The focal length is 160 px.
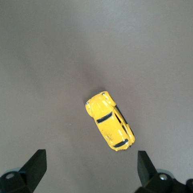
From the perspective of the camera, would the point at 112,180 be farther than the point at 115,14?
Yes

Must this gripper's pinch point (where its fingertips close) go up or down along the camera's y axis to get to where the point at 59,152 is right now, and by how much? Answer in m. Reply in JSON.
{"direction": "down", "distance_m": 0.047}

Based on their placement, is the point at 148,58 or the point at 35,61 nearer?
the point at 148,58

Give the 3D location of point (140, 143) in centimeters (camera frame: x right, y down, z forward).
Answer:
(7.8, 8.2, 27.2)

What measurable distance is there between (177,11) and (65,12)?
180mm

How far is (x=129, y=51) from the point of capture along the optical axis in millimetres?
254

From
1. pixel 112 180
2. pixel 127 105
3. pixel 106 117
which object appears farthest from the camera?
pixel 112 180

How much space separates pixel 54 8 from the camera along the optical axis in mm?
264

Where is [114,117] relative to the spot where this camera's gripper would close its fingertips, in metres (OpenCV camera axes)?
(0.031, -0.027, 0.077)

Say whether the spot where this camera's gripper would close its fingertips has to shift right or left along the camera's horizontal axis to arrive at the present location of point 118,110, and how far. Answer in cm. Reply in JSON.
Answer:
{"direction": "right", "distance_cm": 4.2}

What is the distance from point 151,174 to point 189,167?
206mm

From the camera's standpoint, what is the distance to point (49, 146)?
301 millimetres

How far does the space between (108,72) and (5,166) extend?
0.284m

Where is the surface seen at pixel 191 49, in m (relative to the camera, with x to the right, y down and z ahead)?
(0.151, -0.074, 0.237)

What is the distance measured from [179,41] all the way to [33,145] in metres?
0.319

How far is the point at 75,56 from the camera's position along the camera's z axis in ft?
0.885

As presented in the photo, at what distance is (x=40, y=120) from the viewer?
0.975 ft

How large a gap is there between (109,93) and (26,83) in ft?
0.502

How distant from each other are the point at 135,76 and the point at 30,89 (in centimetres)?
19.0

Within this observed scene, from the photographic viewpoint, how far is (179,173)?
267 mm

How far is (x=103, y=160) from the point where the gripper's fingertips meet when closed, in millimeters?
137

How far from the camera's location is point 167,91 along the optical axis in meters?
0.252

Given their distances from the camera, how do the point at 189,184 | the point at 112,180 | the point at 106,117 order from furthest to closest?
the point at 112,180
the point at 106,117
the point at 189,184

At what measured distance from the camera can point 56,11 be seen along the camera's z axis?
0.868 feet

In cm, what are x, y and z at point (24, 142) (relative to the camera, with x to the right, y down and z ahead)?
(-14.2, 9.0, 30.9)

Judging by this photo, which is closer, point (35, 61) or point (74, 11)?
point (74, 11)

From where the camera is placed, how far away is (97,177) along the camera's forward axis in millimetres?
294
